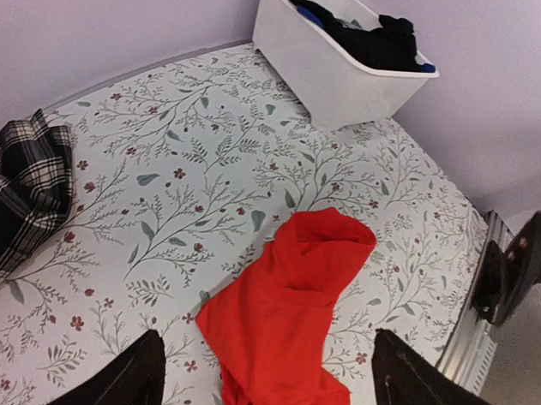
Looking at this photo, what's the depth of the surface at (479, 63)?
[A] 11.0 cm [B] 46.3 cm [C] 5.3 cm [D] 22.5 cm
B
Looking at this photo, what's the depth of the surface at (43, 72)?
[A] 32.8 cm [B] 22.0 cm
A
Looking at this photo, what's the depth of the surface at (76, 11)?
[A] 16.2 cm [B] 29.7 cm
B
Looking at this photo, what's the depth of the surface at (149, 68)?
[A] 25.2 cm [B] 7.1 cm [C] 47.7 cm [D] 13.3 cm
C
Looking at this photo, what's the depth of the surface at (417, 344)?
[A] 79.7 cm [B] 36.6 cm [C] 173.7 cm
B
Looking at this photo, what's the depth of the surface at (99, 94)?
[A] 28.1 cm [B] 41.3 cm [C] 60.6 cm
B
